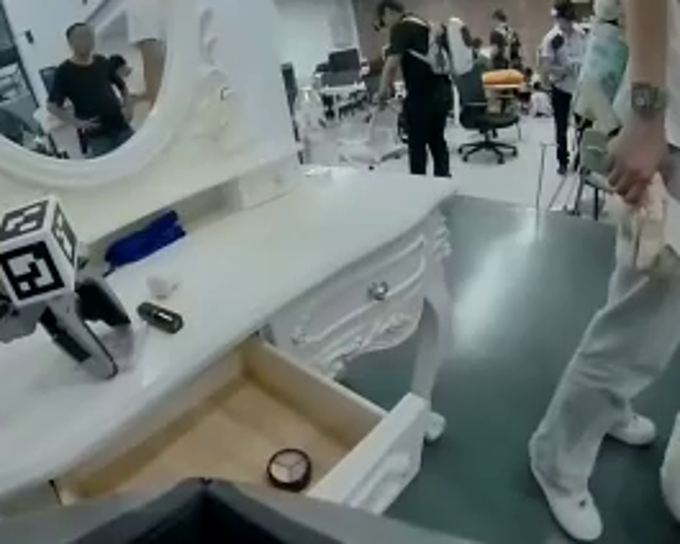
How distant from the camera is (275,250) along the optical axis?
60.0 cm

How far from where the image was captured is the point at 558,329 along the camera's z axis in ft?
5.17

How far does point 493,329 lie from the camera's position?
5.270ft

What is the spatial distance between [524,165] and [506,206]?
4.560 feet

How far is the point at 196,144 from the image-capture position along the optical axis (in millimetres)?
762

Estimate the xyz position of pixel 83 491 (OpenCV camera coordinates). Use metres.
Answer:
(-0.301, 0.281, 0.365)

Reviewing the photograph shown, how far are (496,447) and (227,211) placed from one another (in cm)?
99.2

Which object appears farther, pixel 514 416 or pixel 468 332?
pixel 468 332

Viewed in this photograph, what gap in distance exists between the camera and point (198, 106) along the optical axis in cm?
74.6

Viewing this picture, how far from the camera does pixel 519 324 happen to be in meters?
1.63

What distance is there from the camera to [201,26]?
0.70 metres

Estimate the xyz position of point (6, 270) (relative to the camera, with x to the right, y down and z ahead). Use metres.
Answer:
(-0.290, -0.005, 0.258)

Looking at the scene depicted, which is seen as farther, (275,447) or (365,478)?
(275,447)

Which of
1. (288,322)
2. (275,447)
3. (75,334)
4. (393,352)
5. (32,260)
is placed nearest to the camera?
(32,260)

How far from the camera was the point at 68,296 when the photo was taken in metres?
0.32

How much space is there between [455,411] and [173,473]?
3.348 feet

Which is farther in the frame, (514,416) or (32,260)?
(514,416)

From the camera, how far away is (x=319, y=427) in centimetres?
46.8

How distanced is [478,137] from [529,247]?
305.0 cm

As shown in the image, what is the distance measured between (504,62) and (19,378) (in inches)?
229.71

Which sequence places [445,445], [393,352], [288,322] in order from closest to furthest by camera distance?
[288,322], [445,445], [393,352]

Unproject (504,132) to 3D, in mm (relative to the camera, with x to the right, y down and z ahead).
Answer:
(2023, -1644, 4715)

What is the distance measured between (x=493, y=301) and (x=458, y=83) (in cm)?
359.6
